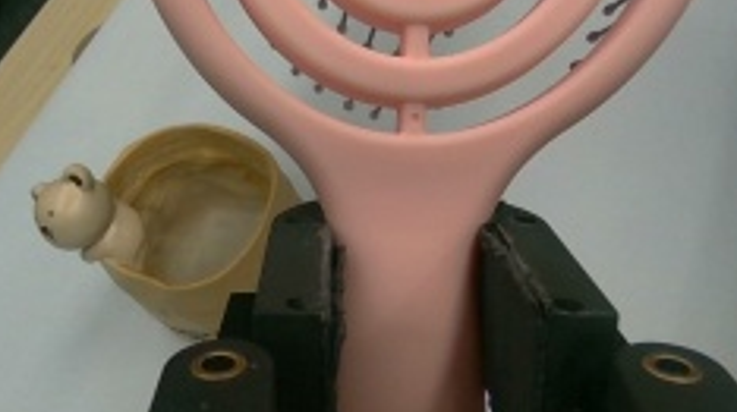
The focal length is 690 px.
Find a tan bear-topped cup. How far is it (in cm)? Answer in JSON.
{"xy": [174, 221], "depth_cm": 28.5}
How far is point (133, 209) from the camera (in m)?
0.27
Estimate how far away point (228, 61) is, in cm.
8.1
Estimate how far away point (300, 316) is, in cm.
7.1
